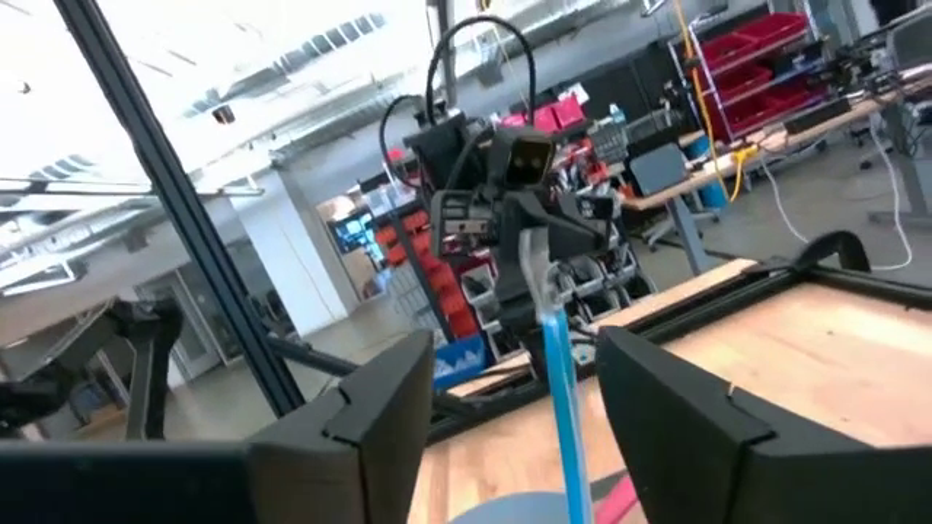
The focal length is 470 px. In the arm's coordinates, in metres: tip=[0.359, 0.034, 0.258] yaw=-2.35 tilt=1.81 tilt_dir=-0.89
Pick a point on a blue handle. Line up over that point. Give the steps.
Blue handle: pixel (561, 382)
Where the gripper would land: (561, 444)
Offset right in the picture ≈ 0.007 m
Offset up in the picture ≈ 0.004 m
Picture right, in the arm's axes = (cos(yaw), sin(yaw)) = (cos(-2.35), sin(-2.35)) = (-0.703, -0.711)
Picture up, in the arm's axes = (-sin(yaw), cos(yaw)) = (0.711, -0.703)
Move = offset right × picture right + offset up × picture up = 0.007 × (-0.703, -0.711) + 0.004 × (0.711, -0.703) = (-0.002, -0.008) m
Goal = tip + move = (0.359, 0.034) + (-0.002, -0.008) = (0.357, 0.026) m
Length of the move = √((-0.002)² + (-0.008)²) = 0.008 m
Lined up to begin with (within 0.02 m)? 0.008 < 0.02, so yes
